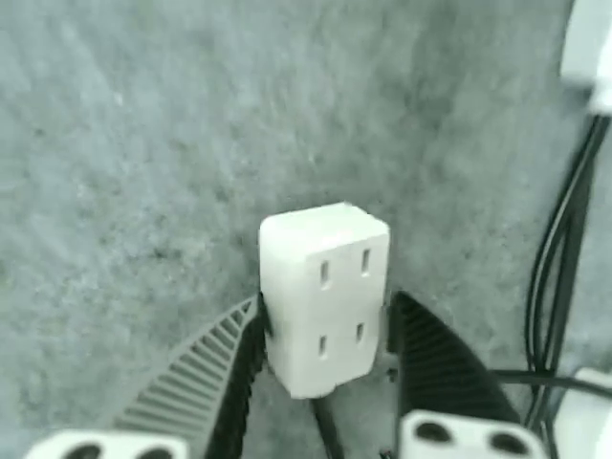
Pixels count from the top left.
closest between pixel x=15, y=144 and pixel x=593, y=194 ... pixel x=15, y=144
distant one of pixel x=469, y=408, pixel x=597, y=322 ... pixel x=597, y=322
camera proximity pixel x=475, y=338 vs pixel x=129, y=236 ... pixel x=129, y=236
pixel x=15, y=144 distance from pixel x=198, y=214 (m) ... 0.048
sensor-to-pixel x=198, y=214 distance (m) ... 0.123
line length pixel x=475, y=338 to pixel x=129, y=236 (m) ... 0.123
